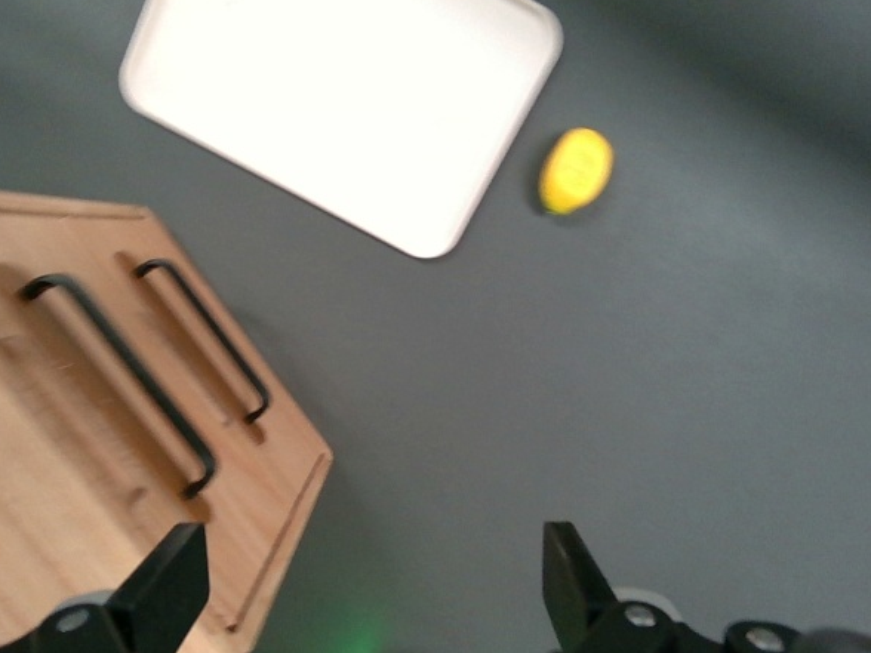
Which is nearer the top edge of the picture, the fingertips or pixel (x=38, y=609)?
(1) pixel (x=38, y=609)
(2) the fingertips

2

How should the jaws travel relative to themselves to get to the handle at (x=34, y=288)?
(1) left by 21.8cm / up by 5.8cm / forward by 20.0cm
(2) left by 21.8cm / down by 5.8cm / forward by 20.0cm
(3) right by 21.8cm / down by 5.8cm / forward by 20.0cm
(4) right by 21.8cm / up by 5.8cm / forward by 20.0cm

1

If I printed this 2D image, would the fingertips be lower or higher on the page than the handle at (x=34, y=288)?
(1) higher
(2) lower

2

